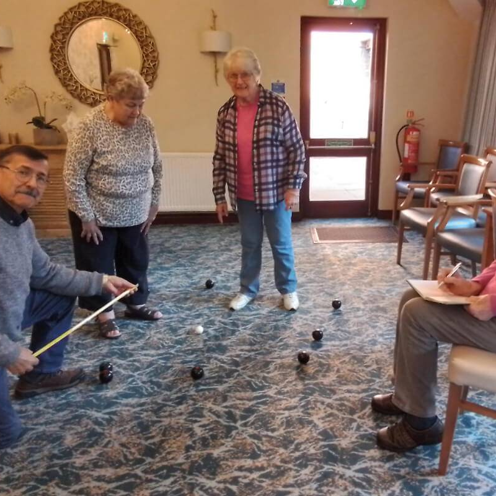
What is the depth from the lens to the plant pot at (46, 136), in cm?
454.3
